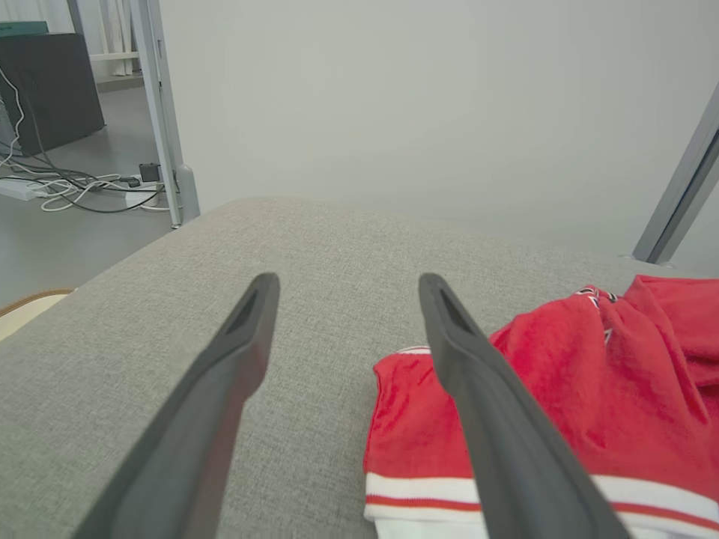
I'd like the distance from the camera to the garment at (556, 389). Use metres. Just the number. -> 0.184
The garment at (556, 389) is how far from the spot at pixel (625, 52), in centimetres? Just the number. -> 57.4
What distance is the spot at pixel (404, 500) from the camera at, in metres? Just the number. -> 0.158
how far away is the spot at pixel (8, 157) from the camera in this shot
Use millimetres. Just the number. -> 1435
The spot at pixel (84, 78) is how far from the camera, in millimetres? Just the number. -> 1676
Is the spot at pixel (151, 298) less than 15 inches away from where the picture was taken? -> Yes.
